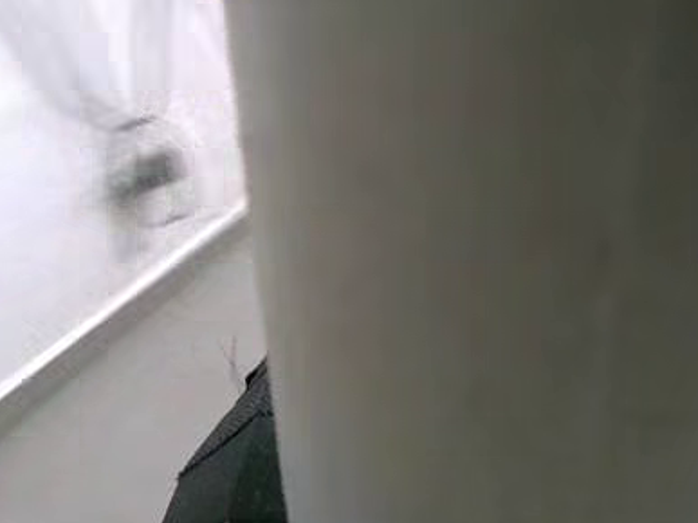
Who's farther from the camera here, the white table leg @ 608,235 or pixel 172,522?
Pixel 172,522.
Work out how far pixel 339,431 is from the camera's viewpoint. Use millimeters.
56 millimeters.
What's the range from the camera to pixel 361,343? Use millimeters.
51 millimeters.
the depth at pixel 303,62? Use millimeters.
45 millimeters.
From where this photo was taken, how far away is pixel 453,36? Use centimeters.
4.0 centimeters.
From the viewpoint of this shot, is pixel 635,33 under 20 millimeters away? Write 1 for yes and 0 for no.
0
